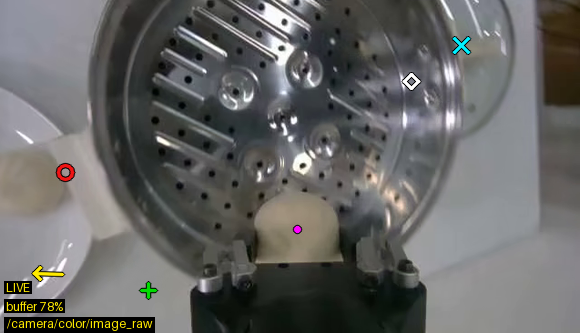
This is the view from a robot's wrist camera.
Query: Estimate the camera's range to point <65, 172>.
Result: 217 mm.
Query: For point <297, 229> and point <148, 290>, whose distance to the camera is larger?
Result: Point <148, 290>.
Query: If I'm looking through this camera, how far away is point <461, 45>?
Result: 444 mm.
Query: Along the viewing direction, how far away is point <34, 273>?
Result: 379 mm.
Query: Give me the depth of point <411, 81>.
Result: 314 mm.
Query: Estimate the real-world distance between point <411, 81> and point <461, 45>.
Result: 204 mm.
